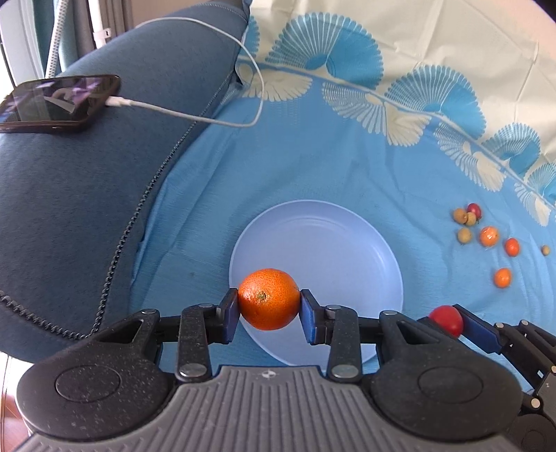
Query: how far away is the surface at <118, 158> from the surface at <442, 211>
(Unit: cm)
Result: 46.3 centimetres
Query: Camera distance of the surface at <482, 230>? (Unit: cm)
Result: 34.9 centimetres
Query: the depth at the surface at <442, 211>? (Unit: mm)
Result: 370 millimetres
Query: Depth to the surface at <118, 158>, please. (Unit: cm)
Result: 19.7 centimetres
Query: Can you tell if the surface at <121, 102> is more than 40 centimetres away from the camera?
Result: no
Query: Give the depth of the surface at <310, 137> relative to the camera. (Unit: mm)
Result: 398 millimetres
